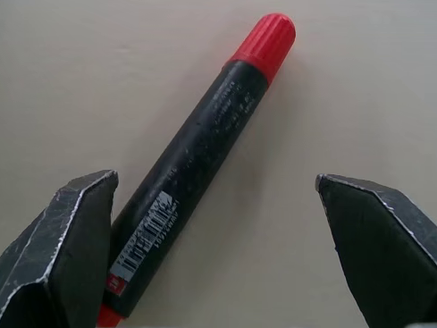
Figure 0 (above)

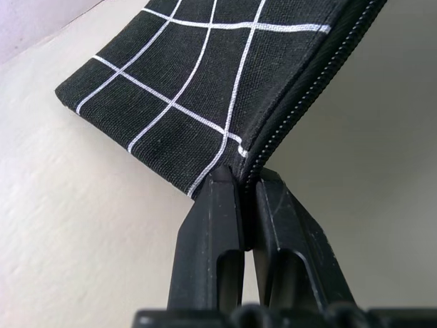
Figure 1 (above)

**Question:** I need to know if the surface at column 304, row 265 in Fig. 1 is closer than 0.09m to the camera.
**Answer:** yes

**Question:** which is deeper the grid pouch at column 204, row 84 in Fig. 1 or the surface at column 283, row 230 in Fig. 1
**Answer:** grid pouch at column 204, row 84 in Fig. 1

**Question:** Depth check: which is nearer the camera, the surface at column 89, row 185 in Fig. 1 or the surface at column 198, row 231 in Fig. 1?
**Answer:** surface at column 198, row 231 in Fig. 1

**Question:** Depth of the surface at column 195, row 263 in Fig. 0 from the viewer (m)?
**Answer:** 0.120

